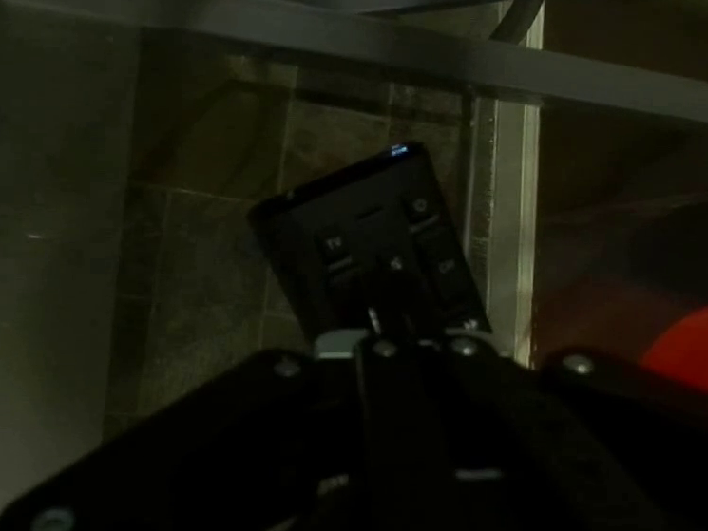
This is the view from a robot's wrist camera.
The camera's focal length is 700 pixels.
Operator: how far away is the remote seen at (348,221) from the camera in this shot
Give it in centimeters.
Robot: 17.6 centimetres
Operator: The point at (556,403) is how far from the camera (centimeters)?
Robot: 10.9 centimetres
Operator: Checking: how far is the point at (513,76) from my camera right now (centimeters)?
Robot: 25.1 centimetres
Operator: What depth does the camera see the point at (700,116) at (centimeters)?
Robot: 28.6 centimetres
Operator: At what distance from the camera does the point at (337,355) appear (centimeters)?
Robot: 13.7 centimetres
